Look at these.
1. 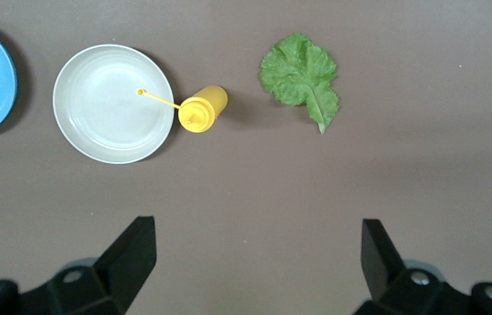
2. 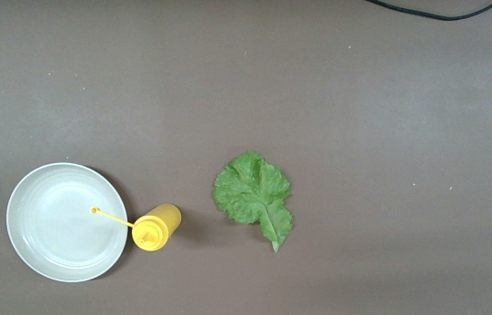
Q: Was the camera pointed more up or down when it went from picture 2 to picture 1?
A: down
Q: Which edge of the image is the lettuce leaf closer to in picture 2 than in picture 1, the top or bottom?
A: bottom
